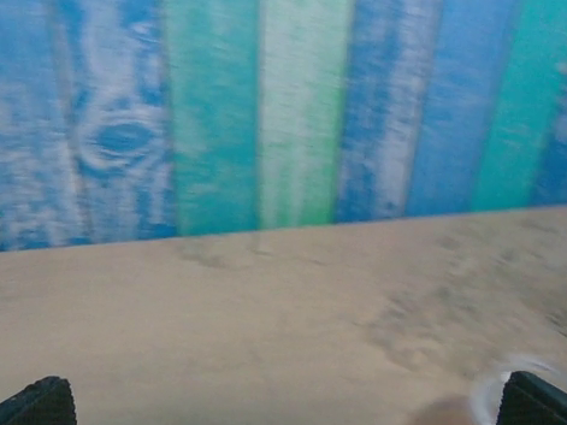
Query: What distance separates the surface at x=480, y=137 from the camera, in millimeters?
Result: Roughly 587 millimeters
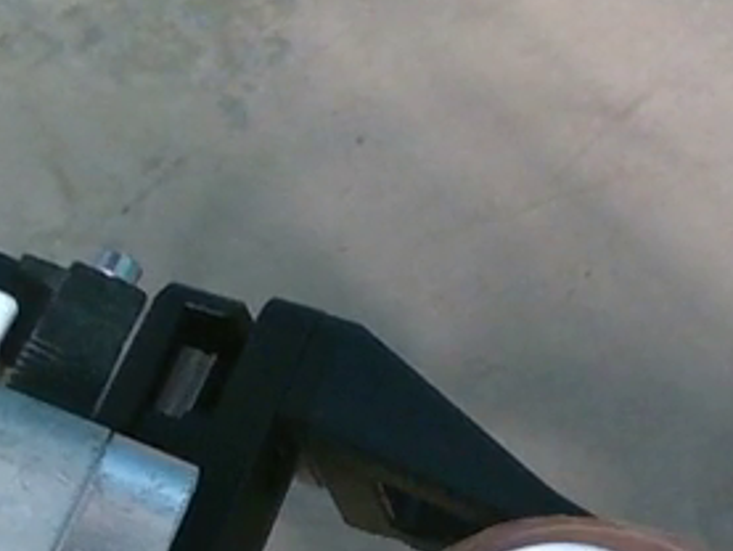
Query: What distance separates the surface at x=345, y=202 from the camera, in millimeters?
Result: Roughly 354 millimeters
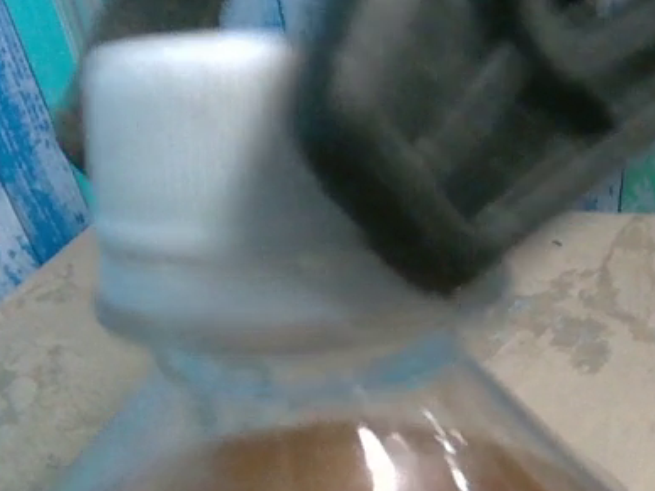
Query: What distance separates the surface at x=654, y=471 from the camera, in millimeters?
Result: Roughly 350 millimeters
